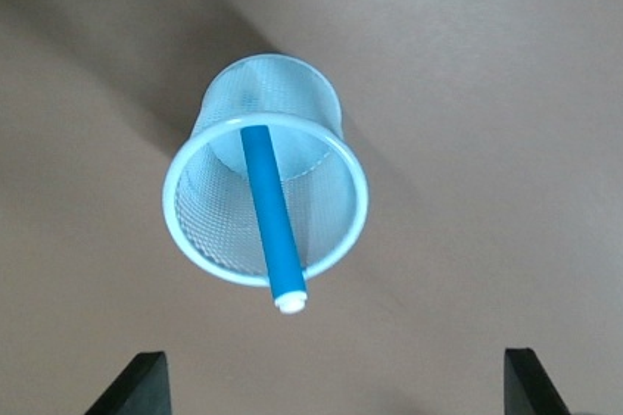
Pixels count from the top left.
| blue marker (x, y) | <271, 220> |
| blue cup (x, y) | <327, 220> |
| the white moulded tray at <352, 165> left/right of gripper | no white moulded tray visible |
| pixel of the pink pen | not found |
